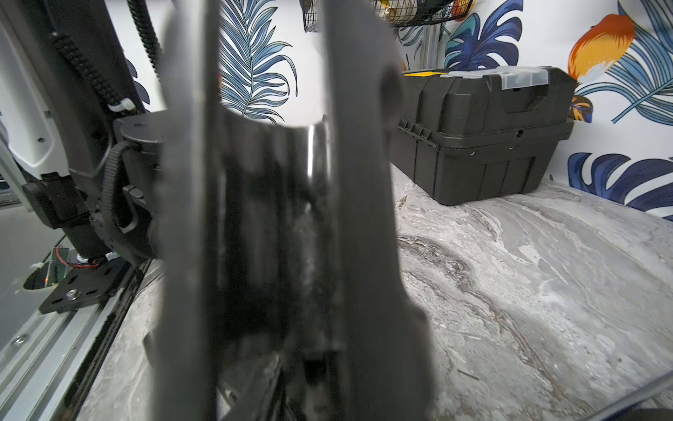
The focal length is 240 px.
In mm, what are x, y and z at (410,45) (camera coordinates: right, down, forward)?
(247, -436, 686)

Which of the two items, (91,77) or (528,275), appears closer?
(91,77)

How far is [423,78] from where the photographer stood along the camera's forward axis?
1.381 feet

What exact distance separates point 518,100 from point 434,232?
0.214 metres

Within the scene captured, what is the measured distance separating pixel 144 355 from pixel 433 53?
88.3 centimetres

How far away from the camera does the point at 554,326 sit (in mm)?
219

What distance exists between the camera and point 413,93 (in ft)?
1.407

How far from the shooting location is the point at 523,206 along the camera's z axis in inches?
15.21

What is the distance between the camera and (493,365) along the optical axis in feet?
0.640

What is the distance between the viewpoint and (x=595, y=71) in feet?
1.293

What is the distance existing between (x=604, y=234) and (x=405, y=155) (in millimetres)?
306

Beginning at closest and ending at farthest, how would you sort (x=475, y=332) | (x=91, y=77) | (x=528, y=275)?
(x=91, y=77), (x=475, y=332), (x=528, y=275)

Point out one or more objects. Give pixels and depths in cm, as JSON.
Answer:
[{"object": "black toolbox", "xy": [484, 134], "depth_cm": 34.3}]

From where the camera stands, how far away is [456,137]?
34.5cm

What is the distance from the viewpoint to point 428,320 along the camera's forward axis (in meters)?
0.233

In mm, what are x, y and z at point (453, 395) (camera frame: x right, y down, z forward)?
(98, 135, 180)

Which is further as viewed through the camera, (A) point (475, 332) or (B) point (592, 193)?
(B) point (592, 193)

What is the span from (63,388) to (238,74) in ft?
1.938
